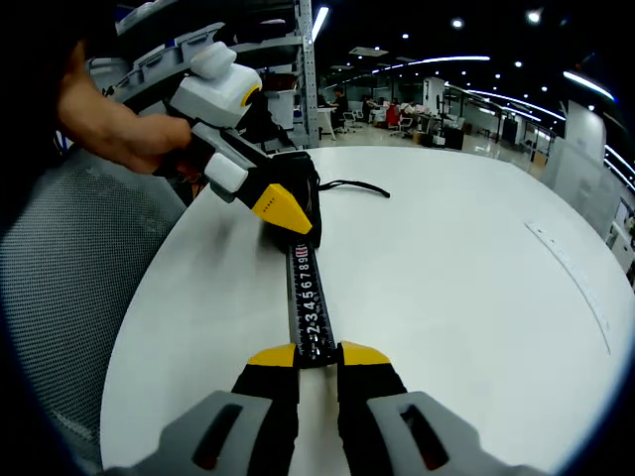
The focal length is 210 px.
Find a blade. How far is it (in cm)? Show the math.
Location: (309, 298)
Opposite edges: (289, 308), (325, 300)
Apparent size = sqrt((325 - 289)**2 + (308 - 300)**2) = 37 px
True size ~ 2.6 cm
Distance from the camera = focal length * true size / apparent size = 210 * 2.6 / 37 = 14.8 cm
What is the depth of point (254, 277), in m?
0.183
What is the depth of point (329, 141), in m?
3.745
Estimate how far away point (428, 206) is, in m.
0.270
